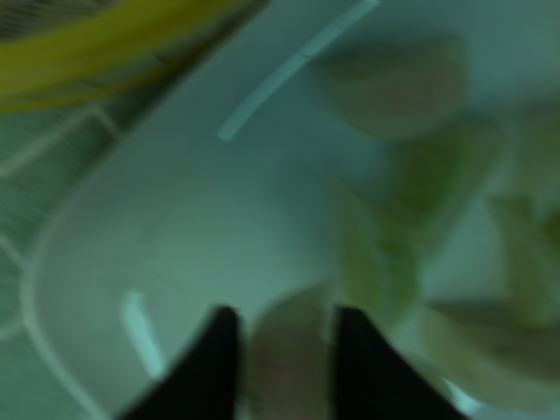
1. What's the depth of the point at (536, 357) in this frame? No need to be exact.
17 centimeters
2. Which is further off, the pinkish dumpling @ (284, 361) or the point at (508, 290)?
the point at (508, 290)
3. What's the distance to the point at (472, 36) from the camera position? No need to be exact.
16 centimeters
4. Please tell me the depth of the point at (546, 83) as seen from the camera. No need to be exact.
16 centimeters
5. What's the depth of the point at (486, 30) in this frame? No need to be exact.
16 centimeters
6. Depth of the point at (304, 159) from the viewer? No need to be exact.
16 centimeters
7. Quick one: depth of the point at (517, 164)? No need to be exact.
17 centimeters
